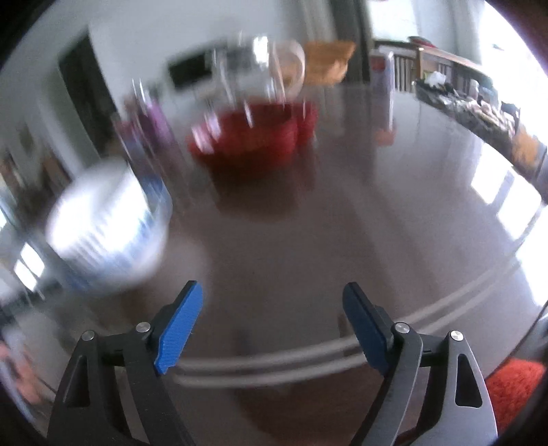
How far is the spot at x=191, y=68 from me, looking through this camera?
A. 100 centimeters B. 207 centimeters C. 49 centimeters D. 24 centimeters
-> B.
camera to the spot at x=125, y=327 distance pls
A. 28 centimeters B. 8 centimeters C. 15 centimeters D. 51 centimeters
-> C.
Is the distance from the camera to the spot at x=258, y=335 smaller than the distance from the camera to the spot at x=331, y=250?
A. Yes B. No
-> A.
